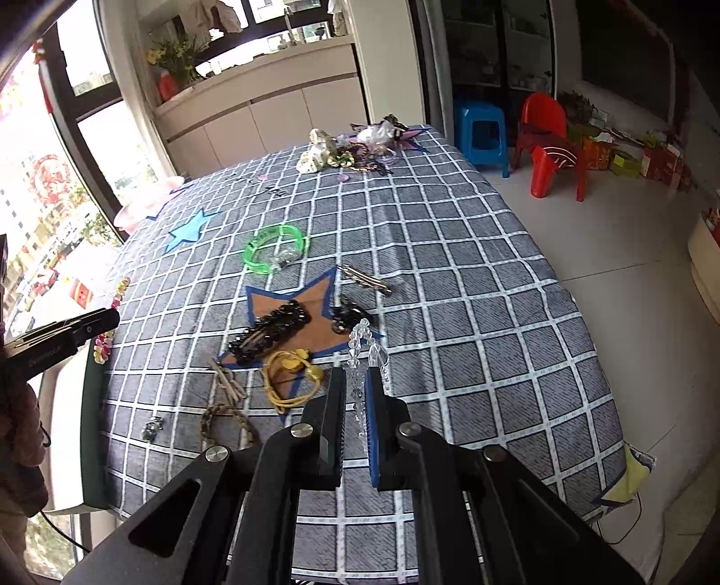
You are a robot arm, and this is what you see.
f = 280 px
The true width of the black beaded hair clip at pixel 278,326 is 28 millimeters.
From the black beaded hair clip at pixel 278,326 to the silver hair pin at pixel 366,281 it is 91 millimeters.
The black beaded hair clip at pixel 278,326 has a depth from the camera of 244 millimeters.
